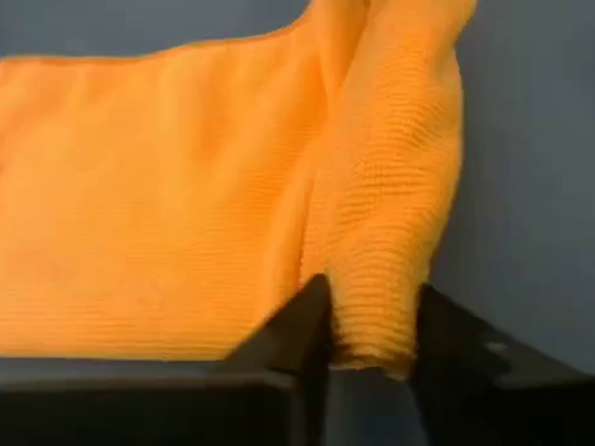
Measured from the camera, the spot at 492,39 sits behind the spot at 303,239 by 29 millimeters.
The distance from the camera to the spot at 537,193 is 119 millimeters.
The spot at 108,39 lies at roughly 237 millimeters from the camera.
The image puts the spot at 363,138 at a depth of 110 millimeters.
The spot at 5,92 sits 197 millimeters from the camera.
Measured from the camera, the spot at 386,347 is 84 millimeters away.
